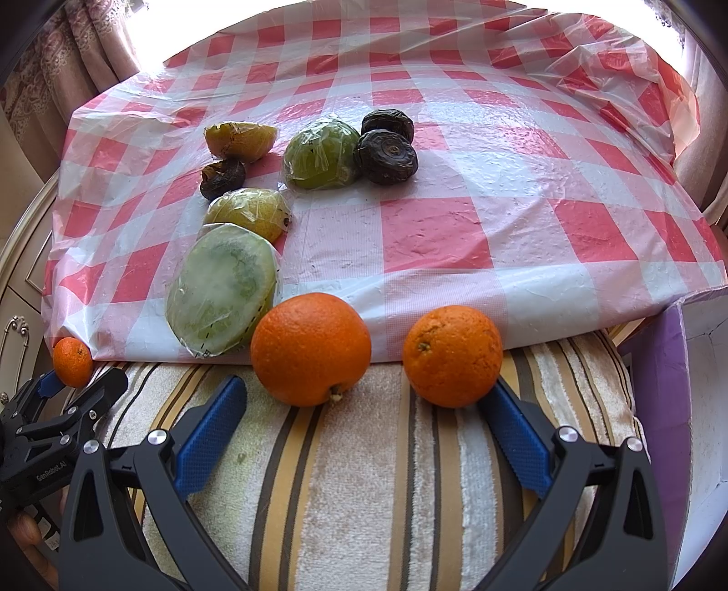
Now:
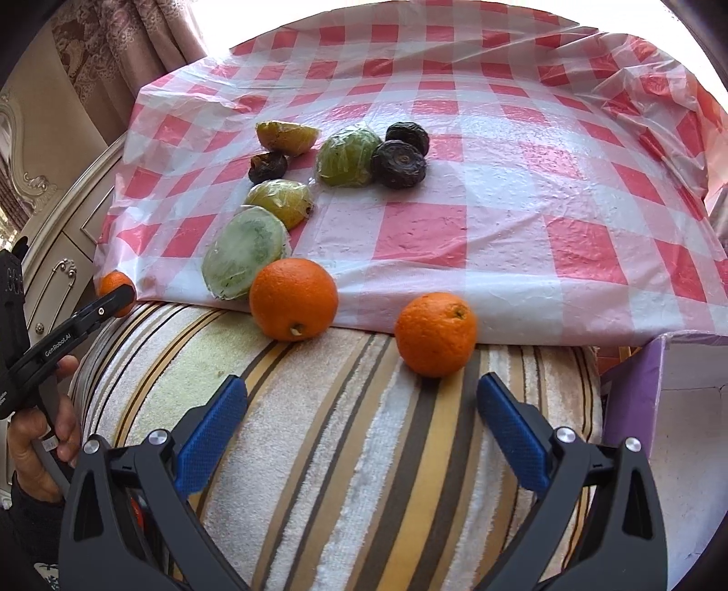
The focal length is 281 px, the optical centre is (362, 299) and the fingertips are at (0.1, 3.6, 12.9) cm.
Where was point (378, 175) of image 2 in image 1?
[366, 170]
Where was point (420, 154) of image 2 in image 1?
[408, 143]
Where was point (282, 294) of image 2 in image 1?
[310, 359]
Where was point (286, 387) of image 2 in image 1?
[341, 458]
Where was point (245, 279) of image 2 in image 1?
[231, 325]
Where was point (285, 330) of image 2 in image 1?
[321, 398]
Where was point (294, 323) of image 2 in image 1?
[331, 386]
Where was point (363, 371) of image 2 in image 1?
[425, 415]
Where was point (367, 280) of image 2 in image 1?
[388, 299]
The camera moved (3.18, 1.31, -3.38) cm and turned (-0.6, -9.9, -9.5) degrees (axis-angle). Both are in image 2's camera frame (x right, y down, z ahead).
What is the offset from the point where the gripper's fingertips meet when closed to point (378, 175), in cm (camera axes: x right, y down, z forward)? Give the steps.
Same point in image 1: (366, 170)
Lens distortion: small
Corrected for the turn = (366, 170) rotated by (0.6, 9.9, 9.5) degrees = (437, 170)
Disparity in x = 437 - 378 = 59 px
Pixels from centre = 437 - 362 = 75 px
Depth = (focal length · move right - pixels from centre · move ahead) / disparity = (281 · 3.18 - 75 · (-3.38)) / 59 = (893.58 - (-253.5)) / 59 = 1147.08 / 59 = 19.4 cm
Right of the camera ≈ 1.2 cm
Down from the camera ≈ -9.2 cm
From the fingertips = (right, down, depth) - fingertips = (1.2, -9.2, 19.4) - (0.1, 3.6, 12.9) = (1.1, -12.8, 6.5) cm
Between the fingers? no
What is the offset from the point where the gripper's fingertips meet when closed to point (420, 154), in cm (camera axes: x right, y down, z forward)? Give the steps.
Same point in image 1: (408, 143)
Lens distortion: large, but it has little effect on this depth
Corrected for the turn = (408, 143) rotated by (0.6, 9.9, 9.5) degrees = (488, 145)
Disparity in x = 488 - 420 = 68 px
Pixels from centre = 488 - 362 = 126 px
Depth = (focal length · move right - pixels from centre · move ahead) / disparity = (281 · 3.18 - 126 · (-3.38)) / 68 = (893.58 - (-425.88)) / 68 = 1319.46 / 68 = 19.4 cm
Right of the camera ≈ 4.4 cm
Down from the camera ≈ -11.2 cm
From the fingertips = (right, down, depth) - fingertips = (4.4, -11.2, 19.4) - (0.1, 3.6, 12.9) = (4.3, -14.8, 6.5) cm
Between the fingers? no
